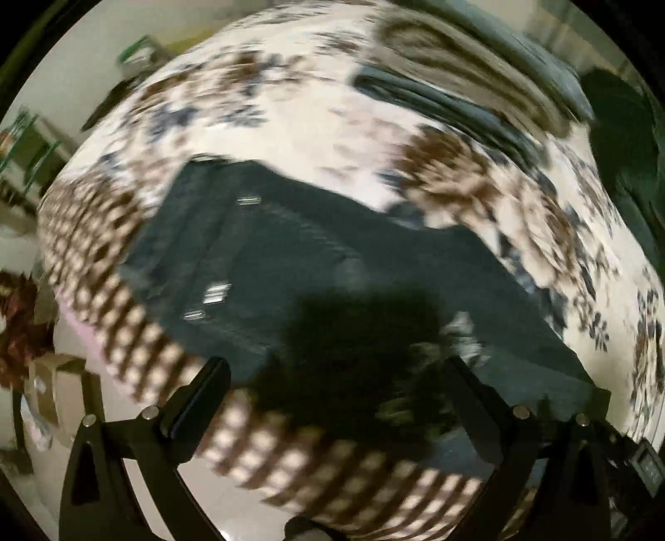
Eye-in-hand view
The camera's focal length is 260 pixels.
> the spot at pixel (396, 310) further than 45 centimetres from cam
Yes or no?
No.
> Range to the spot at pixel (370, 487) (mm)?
~163 millimetres.
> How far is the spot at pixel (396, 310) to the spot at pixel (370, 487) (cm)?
~15.7 centimetres.
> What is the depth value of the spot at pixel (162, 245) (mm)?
~180 millimetres.
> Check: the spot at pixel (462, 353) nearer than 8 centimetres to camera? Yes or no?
No.
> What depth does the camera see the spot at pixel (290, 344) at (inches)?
~7.0 inches.
